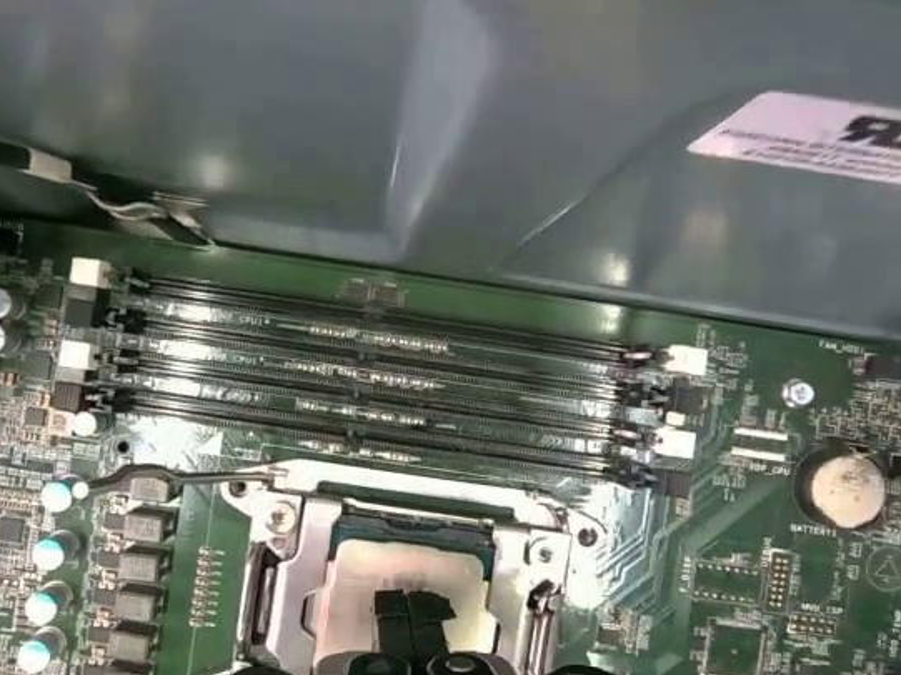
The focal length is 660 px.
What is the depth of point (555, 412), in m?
0.176
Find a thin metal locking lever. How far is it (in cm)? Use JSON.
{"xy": [207, 477], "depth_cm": 17.5}
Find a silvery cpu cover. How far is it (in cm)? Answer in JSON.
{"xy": [292, 607], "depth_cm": 17.0}
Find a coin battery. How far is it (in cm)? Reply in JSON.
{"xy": [845, 487], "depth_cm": 17.3}
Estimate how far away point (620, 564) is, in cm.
17.8
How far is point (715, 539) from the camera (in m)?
0.179
